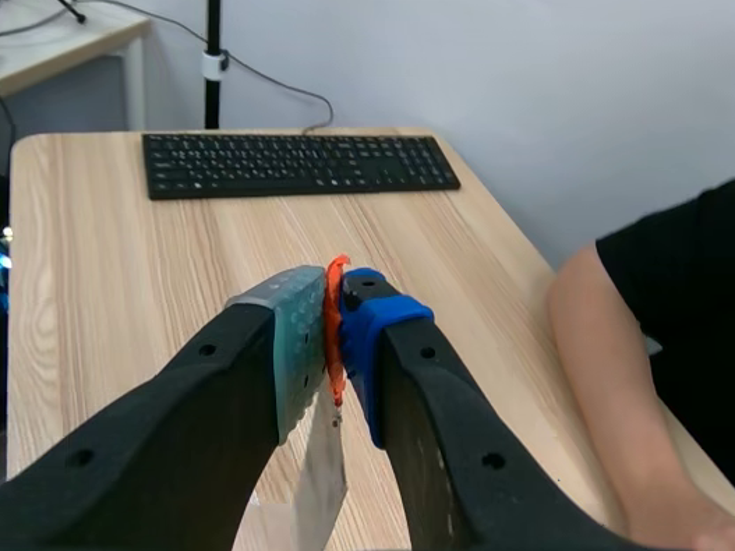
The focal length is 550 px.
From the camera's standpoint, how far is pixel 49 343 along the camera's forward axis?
1.569 feet

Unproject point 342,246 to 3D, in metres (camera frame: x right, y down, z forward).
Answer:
(-0.029, -0.034, 0.641)

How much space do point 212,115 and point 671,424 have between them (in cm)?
70.3

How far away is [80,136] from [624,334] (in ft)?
2.22

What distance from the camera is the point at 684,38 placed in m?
0.65

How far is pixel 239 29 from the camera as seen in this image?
0.90 meters

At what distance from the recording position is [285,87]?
3.072 ft

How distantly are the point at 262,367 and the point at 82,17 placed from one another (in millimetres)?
995

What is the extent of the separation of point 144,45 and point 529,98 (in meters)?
0.67

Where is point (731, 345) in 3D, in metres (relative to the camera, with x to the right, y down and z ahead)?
(0.359, 0.069, 0.520)

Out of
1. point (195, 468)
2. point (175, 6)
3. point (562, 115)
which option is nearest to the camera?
point (195, 468)

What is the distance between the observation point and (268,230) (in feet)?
2.09

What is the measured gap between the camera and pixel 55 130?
1.05 metres

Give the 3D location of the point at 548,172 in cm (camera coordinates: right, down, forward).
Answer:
(27.7, -15.8, 82.3)

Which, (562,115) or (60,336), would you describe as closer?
(60,336)

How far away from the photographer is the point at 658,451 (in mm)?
465

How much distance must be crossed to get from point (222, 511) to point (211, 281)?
1.627ft

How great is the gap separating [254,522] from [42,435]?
0.578ft

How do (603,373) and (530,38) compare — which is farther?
(530,38)

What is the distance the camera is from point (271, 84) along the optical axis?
94.3 centimetres

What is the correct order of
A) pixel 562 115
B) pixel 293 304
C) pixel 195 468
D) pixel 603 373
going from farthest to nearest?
pixel 562 115
pixel 603 373
pixel 293 304
pixel 195 468

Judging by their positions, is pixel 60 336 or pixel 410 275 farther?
pixel 410 275

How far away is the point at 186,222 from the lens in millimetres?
619
